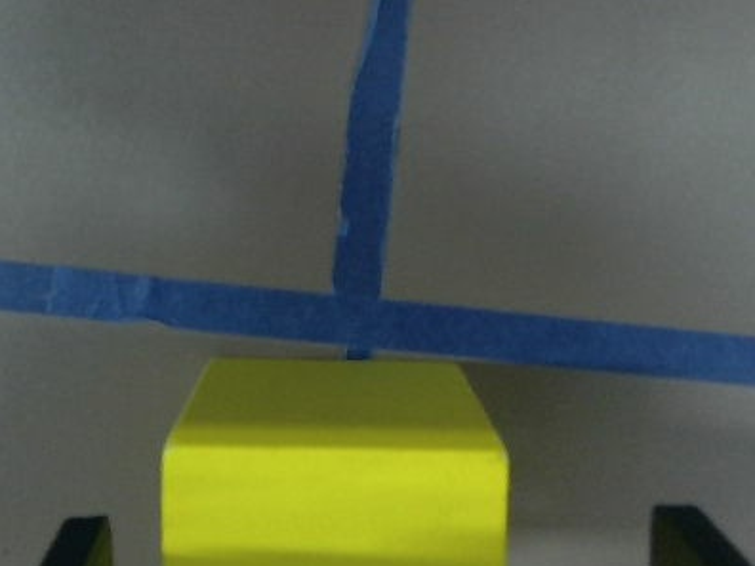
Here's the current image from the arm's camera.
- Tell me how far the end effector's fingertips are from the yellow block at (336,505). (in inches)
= 1.5
